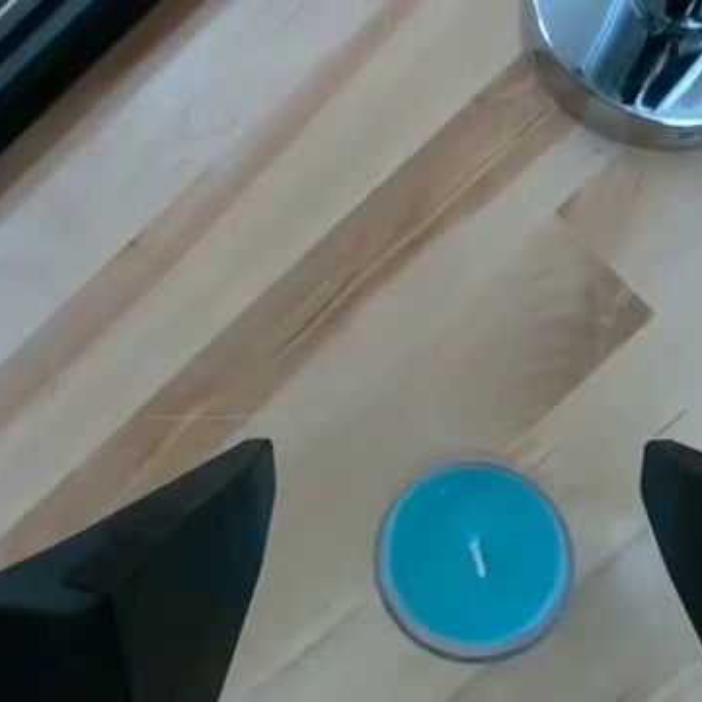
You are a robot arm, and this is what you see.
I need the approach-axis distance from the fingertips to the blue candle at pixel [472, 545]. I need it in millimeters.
Approximately 42 millimeters.
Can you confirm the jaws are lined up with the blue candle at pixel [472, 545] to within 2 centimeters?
no
